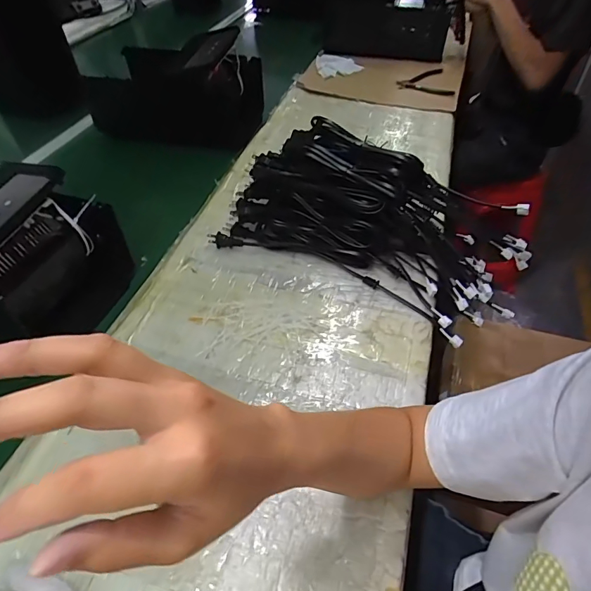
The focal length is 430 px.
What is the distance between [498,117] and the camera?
1.27 m

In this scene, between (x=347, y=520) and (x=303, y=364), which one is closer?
(x=347, y=520)

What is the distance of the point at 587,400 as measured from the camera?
0.28m

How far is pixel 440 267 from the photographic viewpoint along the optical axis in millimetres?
669

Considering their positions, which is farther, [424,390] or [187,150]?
[187,150]

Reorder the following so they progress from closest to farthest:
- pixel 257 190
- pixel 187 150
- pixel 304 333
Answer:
pixel 304 333
pixel 257 190
pixel 187 150

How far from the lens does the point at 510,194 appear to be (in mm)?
1382

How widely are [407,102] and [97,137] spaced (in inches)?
29.51

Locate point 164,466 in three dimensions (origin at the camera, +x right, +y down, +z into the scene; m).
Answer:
(-0.050, 0.065, 0.161)

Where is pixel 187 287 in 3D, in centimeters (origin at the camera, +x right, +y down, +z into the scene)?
(-15.9, -1.2, 63.1)

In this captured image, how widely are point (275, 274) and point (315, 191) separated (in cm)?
14.3

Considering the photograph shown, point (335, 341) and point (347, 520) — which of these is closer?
point (347, 520)

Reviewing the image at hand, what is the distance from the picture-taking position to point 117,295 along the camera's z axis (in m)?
0.66

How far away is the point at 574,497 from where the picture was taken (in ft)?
0.92

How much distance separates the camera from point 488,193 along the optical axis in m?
1.33

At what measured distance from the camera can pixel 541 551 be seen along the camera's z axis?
294mm

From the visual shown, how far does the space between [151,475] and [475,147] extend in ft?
4.52

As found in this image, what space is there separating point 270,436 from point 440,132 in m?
0.96

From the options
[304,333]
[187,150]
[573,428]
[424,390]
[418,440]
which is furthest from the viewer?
[187,150]

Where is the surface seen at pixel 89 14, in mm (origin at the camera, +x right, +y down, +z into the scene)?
(-799, -1087, 1665)

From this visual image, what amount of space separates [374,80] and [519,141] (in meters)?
0.53

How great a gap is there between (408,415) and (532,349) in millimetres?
631

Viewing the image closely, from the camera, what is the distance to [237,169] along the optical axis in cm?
84.5
